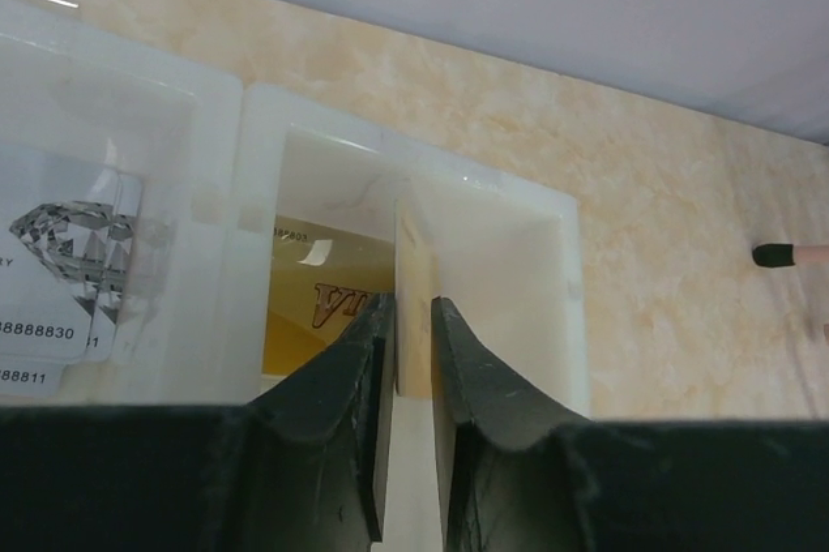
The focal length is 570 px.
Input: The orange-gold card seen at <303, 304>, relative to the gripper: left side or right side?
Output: Left
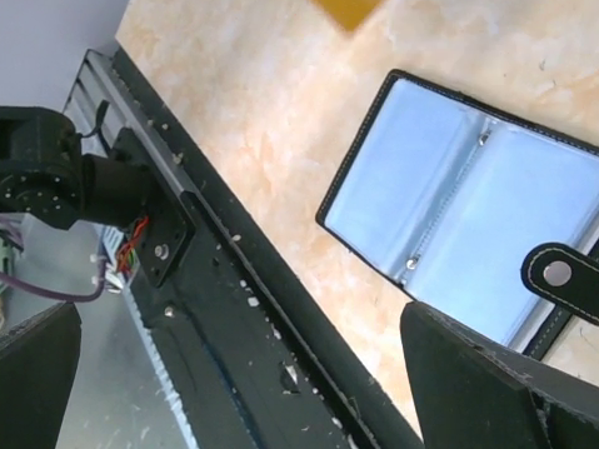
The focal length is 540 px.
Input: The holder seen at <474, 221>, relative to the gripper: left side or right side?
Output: Right
